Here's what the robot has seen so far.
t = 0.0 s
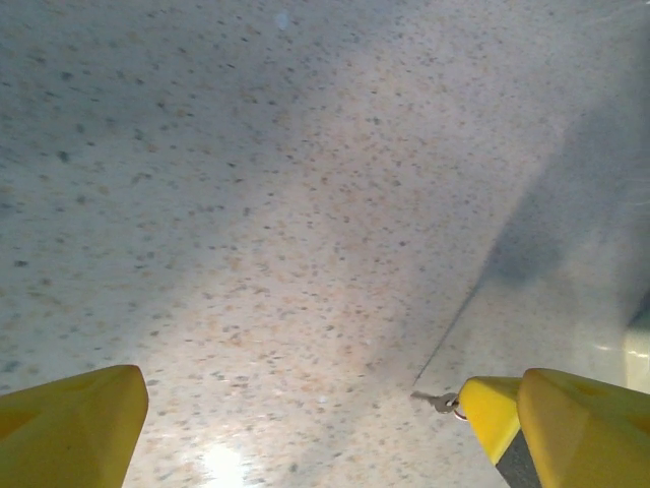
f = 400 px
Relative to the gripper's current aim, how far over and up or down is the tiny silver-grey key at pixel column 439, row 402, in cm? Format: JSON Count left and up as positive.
{"left_cm": -7.4, "up_cm": -14.4}
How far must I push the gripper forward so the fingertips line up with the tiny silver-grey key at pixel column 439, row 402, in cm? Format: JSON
{"result_cm": 12.3}
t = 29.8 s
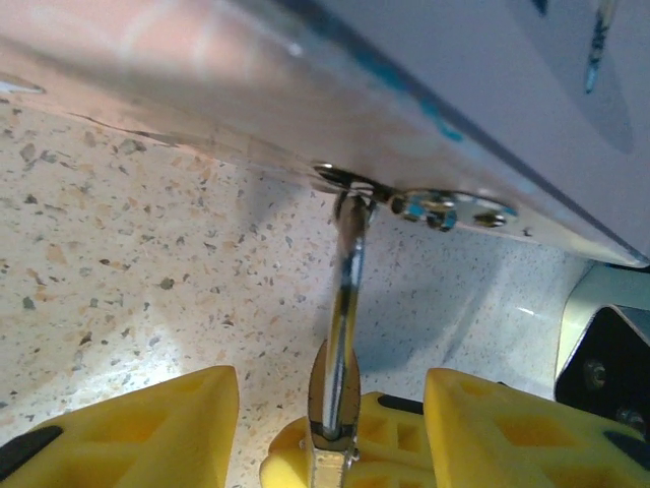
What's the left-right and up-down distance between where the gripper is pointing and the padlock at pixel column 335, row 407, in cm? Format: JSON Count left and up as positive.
{"left_cm": -0.1, "up_cm": -0.5}
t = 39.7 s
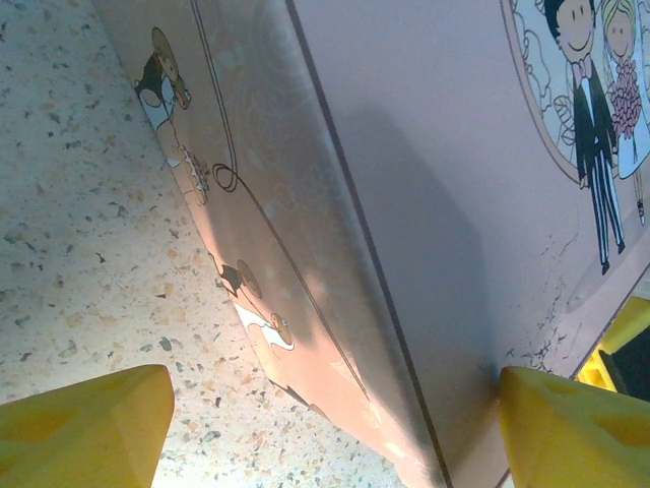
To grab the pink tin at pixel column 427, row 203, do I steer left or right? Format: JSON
{"result": "right"}
